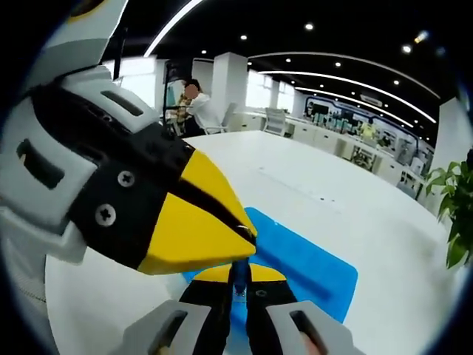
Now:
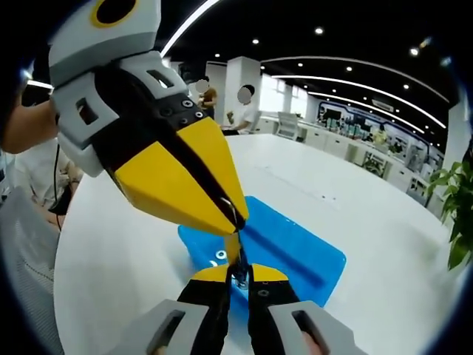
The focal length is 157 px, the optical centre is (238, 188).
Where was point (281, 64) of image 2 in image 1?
[269, 60]
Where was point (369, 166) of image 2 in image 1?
[357, 160]
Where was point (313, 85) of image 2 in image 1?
[301, 80]
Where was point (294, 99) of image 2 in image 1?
[281, 95]
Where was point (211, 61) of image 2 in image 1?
[198, 57]
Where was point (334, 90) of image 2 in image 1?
[322, 85]
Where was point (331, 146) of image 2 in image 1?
[320, 141]
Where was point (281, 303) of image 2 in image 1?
on the gripper
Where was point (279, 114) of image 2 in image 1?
[266, 110]
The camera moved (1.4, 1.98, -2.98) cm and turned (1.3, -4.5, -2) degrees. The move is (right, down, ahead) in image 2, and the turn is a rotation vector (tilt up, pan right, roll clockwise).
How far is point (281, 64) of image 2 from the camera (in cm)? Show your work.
In image 1: (269, 60)
Lens distortion: too large to triangulate
Depth by eye ≈ 312.9 cm
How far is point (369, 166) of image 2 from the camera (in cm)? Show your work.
In image 1: (357, 160)
Lens distortion: too large to triangulate
Depth by eye ≈ 312.9 cm
